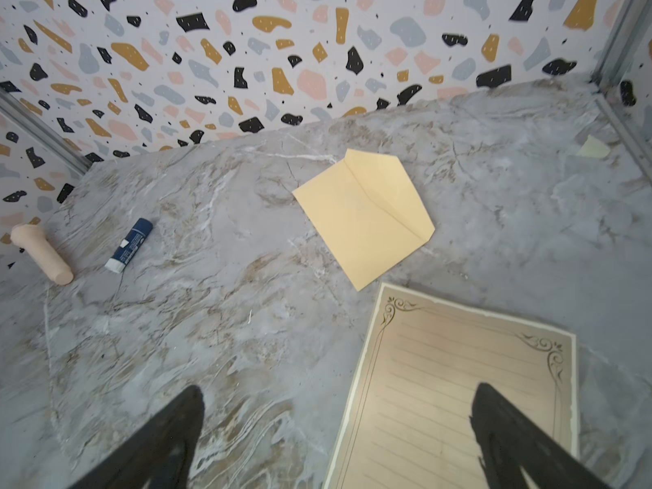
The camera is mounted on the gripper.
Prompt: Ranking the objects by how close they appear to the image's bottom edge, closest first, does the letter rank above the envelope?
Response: Yes

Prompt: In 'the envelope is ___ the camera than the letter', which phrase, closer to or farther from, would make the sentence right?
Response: Farther from

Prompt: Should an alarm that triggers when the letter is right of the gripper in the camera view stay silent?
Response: No

